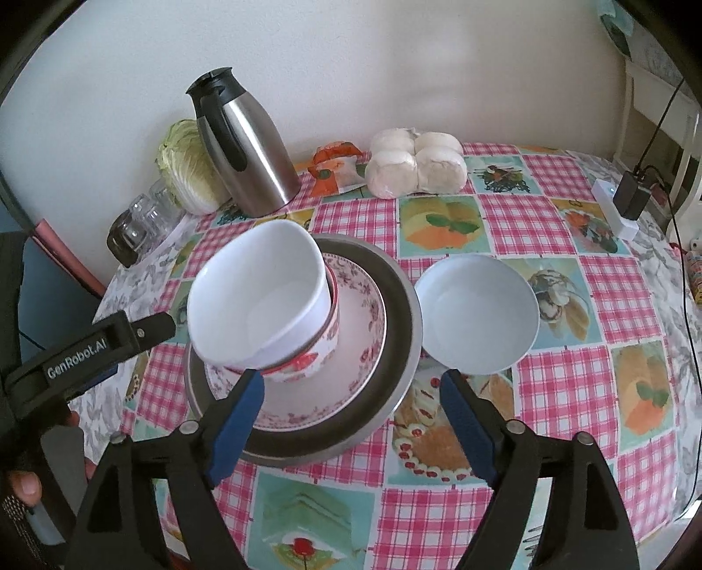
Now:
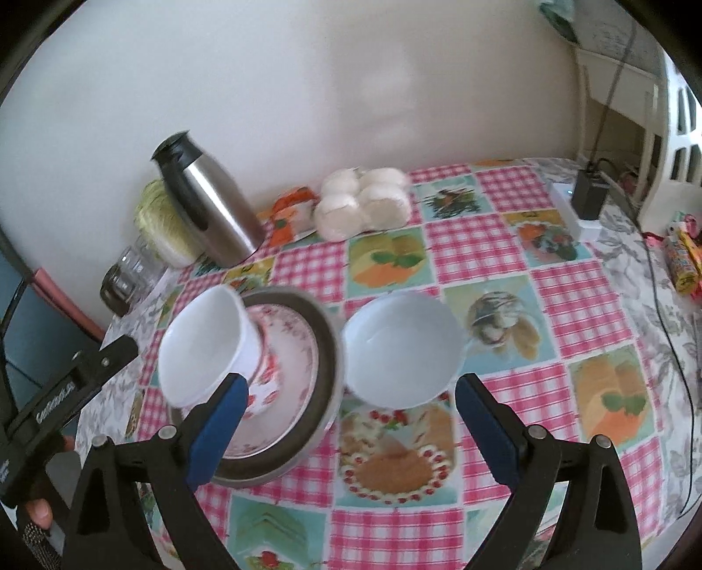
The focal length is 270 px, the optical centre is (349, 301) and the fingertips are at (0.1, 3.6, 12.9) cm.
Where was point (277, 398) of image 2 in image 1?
[332, 359]
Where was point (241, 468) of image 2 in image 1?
[284, 443]
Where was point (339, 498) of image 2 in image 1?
[392, 475]
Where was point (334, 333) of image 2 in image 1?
[406, 289]
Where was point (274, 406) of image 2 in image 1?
[328, 367]
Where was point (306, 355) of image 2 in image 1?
[369, 311]
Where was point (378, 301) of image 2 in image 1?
[448, 260]
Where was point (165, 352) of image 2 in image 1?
[197, 297]
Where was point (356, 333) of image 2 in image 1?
[426, 290]
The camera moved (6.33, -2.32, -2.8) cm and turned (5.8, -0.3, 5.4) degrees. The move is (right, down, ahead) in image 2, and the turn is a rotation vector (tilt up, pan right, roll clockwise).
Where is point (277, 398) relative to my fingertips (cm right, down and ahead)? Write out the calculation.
Same point in image 1: (332, 359)
Lens distortion: too large to triangulate
Estimated depth ≈ 26.4 cm
Right of the camera ≈ -7.7 cm
Down from the camera ≈ 10.3 cm
Offset = (right, down, depth) - fingertips = (-7.7, 10.3, 26.4) - (0.1, 3.6, 12.9) = (-7.8, 6.7, 13.5) cm
Between the fingers? no
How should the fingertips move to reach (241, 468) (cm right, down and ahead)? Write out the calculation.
Same point in image 1: (284, 443)
Lens distortion: too large to triangulate
Estimated depth ≈ 19.2 cm
Right of the camera ≈ -9.6 cm
Down from the camera ≈ 14.9 cm
Offset = (right, down, depth) - fingertips = (-9.6, 14.9, 19.2) - (0.1, 3.6, 12.9) = (-9.7, 11.3, 6.3) cm
Between the fingers? no
